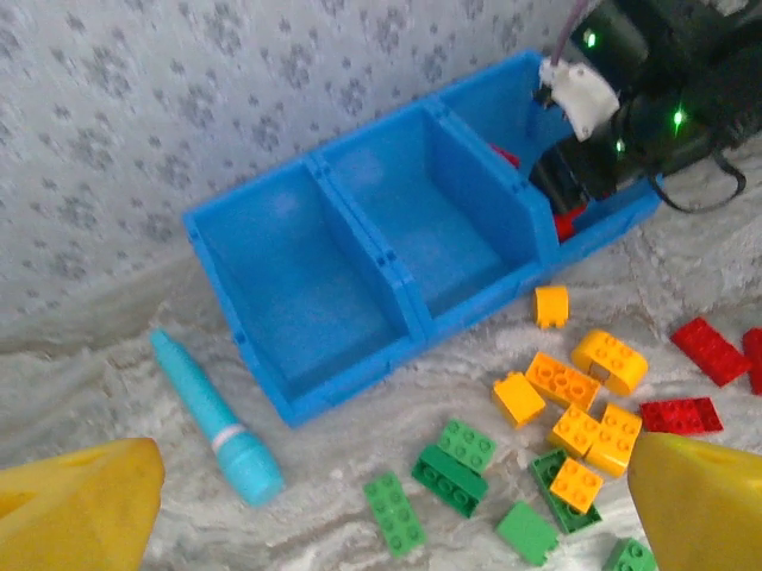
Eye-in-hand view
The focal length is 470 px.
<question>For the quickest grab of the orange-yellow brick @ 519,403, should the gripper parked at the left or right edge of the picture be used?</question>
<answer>right</answer>
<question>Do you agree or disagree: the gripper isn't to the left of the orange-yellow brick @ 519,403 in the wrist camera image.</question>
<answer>disagree</answer>
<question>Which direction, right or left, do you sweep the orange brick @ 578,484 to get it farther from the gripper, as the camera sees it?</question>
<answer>right</answer>
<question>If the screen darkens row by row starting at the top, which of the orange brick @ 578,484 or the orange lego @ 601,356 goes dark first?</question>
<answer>the orange lego</answer>
